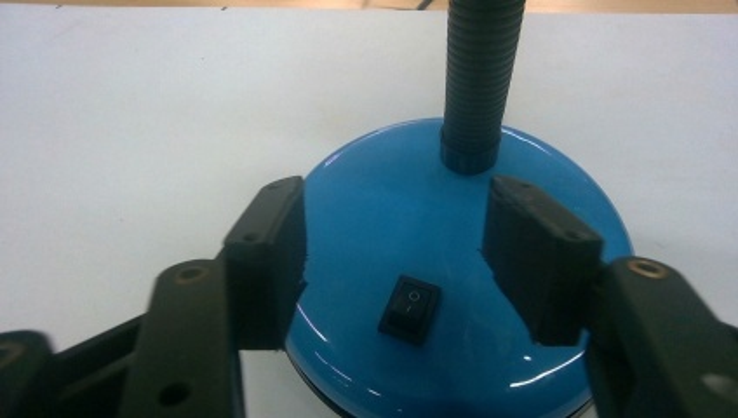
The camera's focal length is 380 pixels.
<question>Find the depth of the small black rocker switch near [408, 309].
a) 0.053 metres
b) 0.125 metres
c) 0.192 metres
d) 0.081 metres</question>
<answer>b) 0.125 metres</answer>
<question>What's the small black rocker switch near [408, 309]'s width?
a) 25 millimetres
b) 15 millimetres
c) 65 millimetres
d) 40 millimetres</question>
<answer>b) 15 millimetres</answer>
